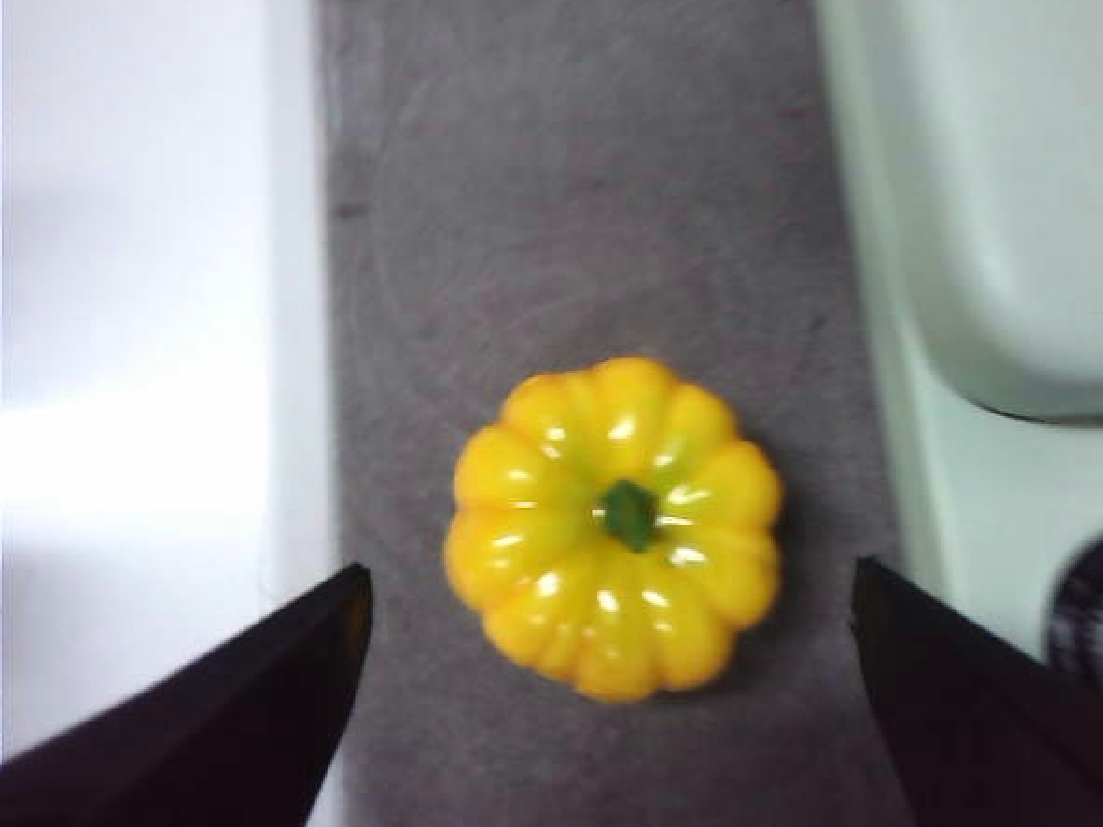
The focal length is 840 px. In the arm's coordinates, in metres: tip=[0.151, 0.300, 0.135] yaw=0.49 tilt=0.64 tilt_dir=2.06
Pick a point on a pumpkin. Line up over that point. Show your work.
Pumpkin: at (616, 527)
Going straight down, the gripper lands at: (613, 599)
Gap right in the picture ≈ 0.001 m
Gap up in the picture ≈ 0.014 m
Picture right, in the arm's axes = (cos(yaw), sin(yaw)) = (cos(0.49), sin(0.49)) = (0.882, 0.471)
Picture up, in the arm's axes = (-sin(yaw), cos(yaw)) = (-0.471, 0.882)
Move = gap right × picture right + gap up × picture up = 0.001 × (0.882, 0.471) + 0.014 × (-0.471, 0.882) = (-0.006, 0.013) m
Goal = tip + move = (0.151, 0.300) + (-0.006, 0.013) = (0.145, 0.313) m
Distance to move = √((-0.006)² + 0.013²) = 0.014 m
Lined up before moving (within 0.02 m)? 0.014 < 0.02, so yes
